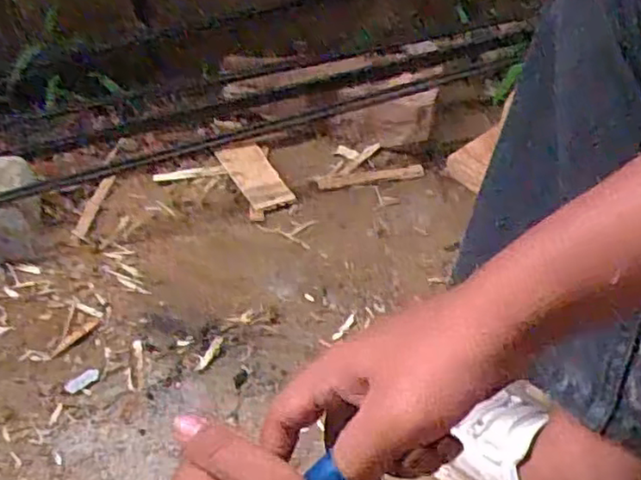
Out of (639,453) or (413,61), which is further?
(413,61)

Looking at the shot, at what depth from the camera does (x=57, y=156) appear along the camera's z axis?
0.872 m

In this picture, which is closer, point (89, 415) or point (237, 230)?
point (89, 415)

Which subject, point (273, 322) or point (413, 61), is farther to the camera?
point (413, 61)

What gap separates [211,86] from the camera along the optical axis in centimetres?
90.2

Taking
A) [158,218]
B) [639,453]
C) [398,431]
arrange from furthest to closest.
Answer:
1. [158,218]
2. [639,453]
3. [398,431]

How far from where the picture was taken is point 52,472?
23.72 inches

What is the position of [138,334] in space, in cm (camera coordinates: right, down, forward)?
(-18.9, 9.8, 69.7)

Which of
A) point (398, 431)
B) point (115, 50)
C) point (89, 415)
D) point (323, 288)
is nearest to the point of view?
point (398, 431)

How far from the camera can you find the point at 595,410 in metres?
0.444

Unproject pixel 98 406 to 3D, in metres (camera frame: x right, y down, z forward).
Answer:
(-0.214, 0.161, 0.647)

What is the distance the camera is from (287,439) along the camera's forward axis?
1.135ft

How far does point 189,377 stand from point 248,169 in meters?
0.294

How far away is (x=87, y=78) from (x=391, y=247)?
1.646 ft

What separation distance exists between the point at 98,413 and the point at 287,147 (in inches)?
16.22

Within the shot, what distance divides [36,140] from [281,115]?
31.5 cm

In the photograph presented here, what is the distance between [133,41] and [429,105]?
417mm

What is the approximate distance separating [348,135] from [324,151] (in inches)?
1.63

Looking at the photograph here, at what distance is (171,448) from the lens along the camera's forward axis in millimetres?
615

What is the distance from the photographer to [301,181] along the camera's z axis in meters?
0.856

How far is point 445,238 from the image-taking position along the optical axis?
776 millimetres

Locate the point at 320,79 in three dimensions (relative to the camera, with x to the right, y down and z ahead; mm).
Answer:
(1, -208, 870)

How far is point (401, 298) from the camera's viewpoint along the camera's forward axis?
0.724 meters
